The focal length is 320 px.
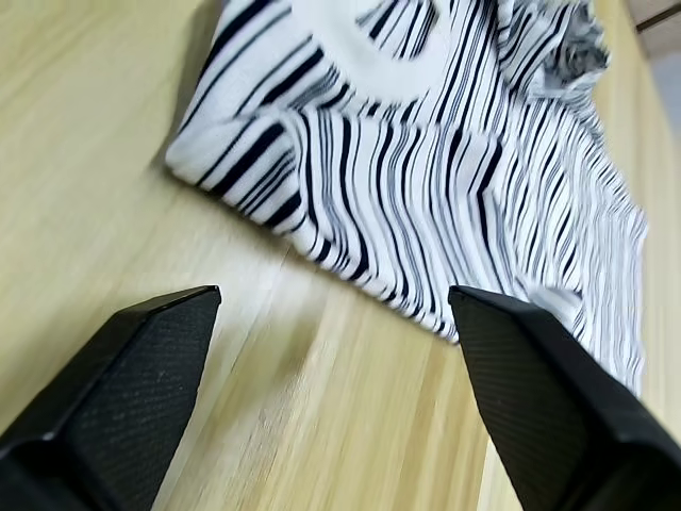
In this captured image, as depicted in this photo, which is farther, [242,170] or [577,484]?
[242,170]

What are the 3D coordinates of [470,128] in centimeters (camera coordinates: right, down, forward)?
(7.8, -8.7, 19.3)

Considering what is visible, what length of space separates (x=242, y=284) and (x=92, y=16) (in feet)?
0.298

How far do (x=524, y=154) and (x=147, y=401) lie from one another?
264 millimetres

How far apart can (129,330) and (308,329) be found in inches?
2.86

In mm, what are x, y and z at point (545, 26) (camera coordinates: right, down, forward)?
(143, -173, 223)

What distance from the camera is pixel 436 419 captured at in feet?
0.553

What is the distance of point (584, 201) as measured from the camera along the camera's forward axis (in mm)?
293

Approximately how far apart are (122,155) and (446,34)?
18.2 centimetres

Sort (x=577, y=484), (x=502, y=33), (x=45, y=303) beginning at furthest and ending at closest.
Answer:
1. (x=502, y=33)
2. (x=45, y=303)
3. (x=577, y=484)

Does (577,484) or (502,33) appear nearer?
(577,484)

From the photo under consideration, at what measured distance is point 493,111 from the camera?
0.213 meters

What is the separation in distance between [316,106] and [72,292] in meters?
0.101

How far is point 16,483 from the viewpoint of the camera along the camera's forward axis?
44 millimetres

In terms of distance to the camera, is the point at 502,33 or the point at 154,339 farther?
the point at 502,33

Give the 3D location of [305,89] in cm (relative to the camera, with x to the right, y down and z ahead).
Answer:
(-1.3, -6.9, 12.1)

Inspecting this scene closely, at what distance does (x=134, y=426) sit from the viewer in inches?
2.42

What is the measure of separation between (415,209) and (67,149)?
0.438 feet

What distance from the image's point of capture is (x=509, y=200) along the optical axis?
0.690ft

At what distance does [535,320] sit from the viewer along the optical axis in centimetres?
6.5

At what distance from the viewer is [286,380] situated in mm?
122

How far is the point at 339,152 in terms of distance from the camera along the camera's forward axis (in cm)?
13.3

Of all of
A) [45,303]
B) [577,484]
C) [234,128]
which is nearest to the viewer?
[577,484]
